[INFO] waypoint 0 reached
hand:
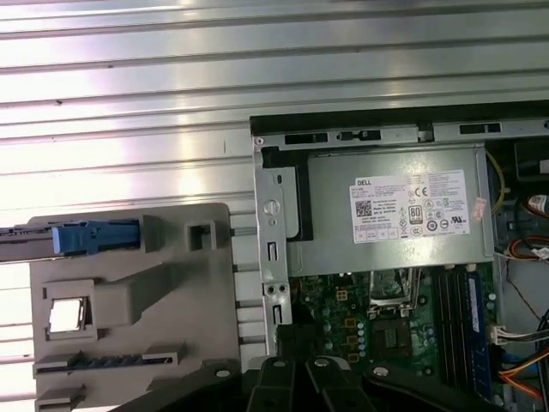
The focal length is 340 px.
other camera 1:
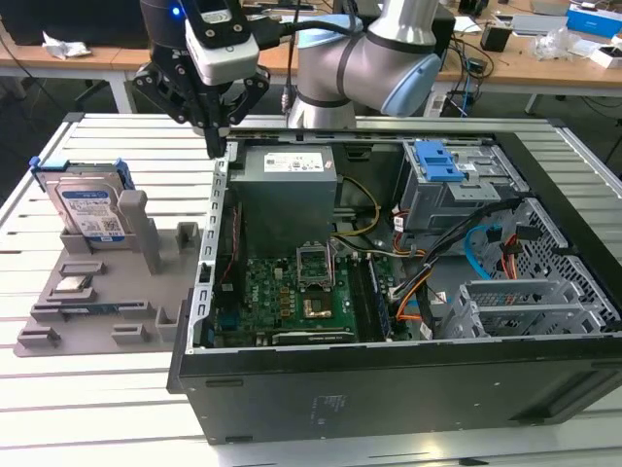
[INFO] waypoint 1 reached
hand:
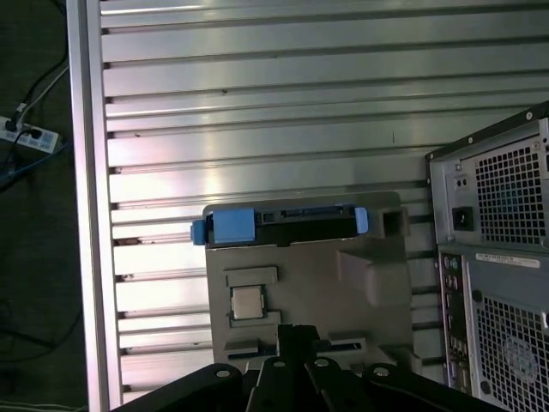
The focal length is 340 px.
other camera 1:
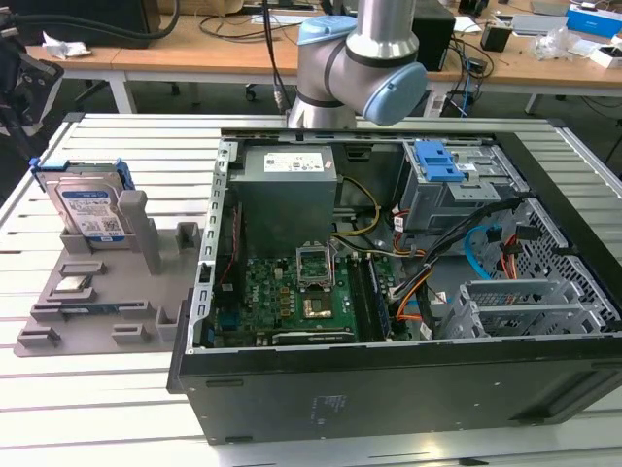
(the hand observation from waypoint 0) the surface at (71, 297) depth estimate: 35.6 centimeters.
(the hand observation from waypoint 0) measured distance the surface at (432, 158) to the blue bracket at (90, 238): 24.2 centimeters.
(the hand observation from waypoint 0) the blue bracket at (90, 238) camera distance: 24.1 centimeters.
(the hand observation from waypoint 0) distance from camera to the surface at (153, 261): 36.7 centimeters.
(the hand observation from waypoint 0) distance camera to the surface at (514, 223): 33.3 centimeters.
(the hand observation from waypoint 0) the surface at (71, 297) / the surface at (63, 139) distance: 17.5 centimeters.
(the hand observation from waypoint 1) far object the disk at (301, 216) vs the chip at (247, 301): The chip.
